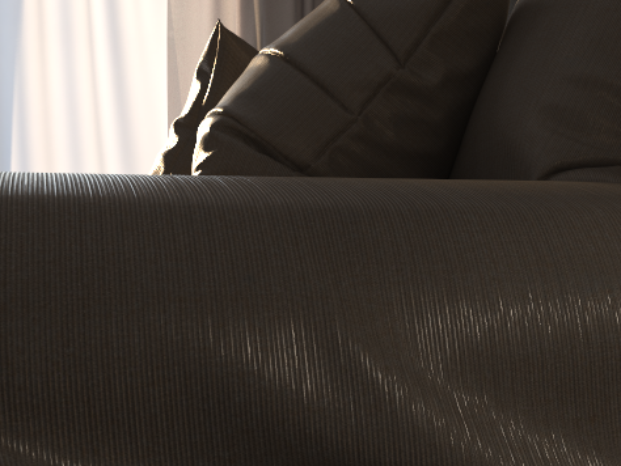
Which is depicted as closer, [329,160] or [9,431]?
[9,431]

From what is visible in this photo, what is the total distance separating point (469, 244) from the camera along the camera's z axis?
0.82m

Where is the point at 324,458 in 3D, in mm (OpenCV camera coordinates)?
(9, 144, 741)

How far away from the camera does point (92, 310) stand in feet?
2.44

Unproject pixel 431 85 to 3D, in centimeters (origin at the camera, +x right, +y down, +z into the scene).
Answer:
(16, -19, 146)

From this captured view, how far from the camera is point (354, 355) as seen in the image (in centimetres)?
75

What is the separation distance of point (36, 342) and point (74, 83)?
3501 mm

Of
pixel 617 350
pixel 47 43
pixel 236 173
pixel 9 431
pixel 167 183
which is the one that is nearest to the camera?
pixel 9 431

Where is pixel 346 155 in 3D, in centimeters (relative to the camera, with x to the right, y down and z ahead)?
(5, -10, 147)

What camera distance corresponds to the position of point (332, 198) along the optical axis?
0.85 meters

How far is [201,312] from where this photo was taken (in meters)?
0.75

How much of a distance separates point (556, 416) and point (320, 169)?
28.5 inches

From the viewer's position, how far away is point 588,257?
824 mm

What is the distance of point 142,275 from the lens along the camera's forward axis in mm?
758

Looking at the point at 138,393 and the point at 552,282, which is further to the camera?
the point at 552,282

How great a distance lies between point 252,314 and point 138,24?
11.8 feet

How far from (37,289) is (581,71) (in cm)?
77

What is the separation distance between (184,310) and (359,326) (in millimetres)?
113

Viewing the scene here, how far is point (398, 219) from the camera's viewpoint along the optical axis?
0.83 metres

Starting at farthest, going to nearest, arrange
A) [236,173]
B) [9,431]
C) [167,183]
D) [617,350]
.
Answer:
1. [236,173]
2. [167,183]
3. [617,350]
4. [9,431]

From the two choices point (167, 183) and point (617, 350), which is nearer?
point (617, 350)

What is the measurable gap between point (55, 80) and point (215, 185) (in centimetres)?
340

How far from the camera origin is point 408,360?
0.77 m
